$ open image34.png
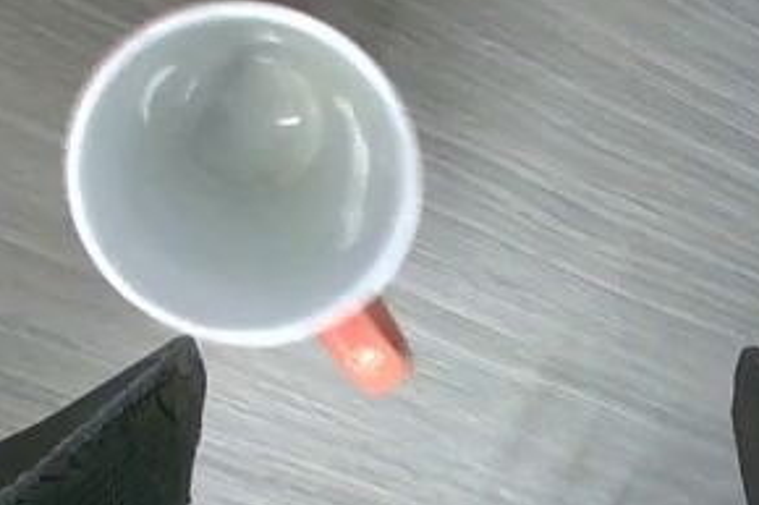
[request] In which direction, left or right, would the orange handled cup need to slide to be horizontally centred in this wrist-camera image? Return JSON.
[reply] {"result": "right"}
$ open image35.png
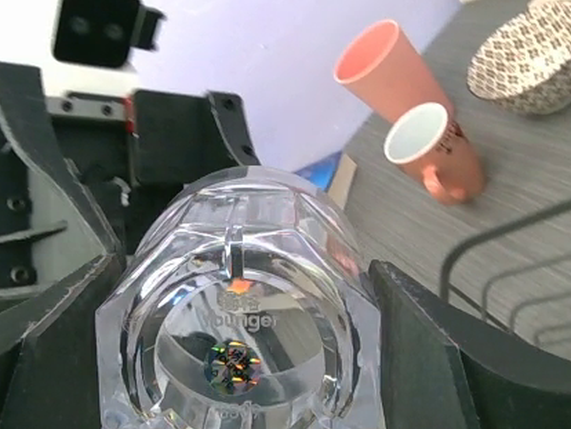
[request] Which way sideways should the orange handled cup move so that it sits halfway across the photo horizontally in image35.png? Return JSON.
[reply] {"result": "left"}
